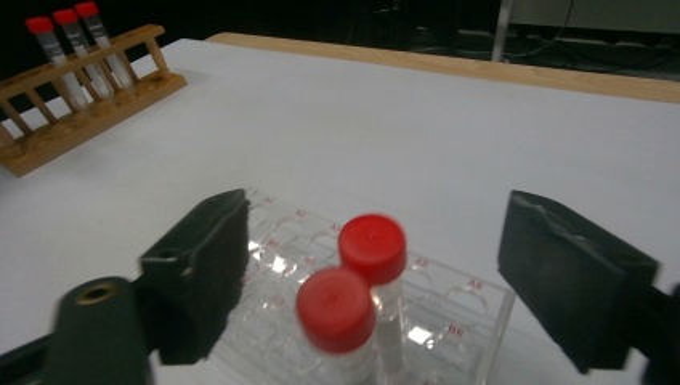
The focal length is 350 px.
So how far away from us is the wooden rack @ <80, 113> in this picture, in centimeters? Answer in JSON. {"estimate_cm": 46.1}
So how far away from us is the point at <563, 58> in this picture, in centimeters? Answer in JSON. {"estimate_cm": 171.7}
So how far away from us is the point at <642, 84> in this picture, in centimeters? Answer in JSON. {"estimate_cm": 41.1}
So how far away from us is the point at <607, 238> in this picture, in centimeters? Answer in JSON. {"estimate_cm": 6.9}
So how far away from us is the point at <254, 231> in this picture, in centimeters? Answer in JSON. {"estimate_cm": 19.2}
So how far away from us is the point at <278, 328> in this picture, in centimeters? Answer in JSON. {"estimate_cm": 15.2}
